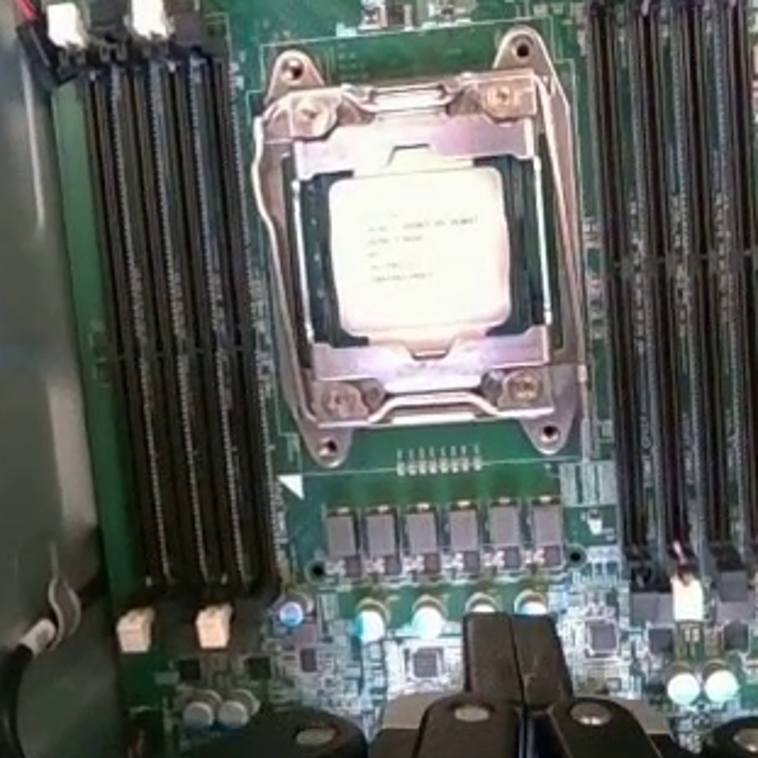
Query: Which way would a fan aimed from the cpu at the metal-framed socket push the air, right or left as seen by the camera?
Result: left
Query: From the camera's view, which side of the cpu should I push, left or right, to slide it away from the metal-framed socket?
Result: left
